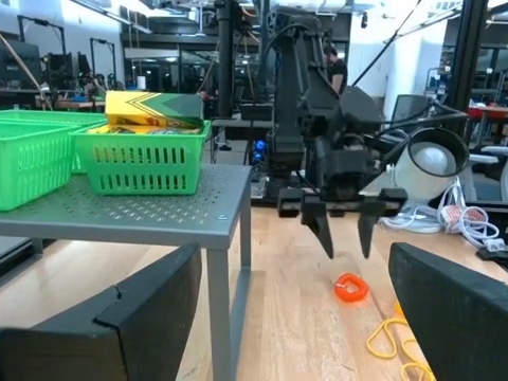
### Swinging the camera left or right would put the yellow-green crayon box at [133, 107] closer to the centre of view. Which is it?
Left

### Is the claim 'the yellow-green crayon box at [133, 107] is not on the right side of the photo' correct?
Yes

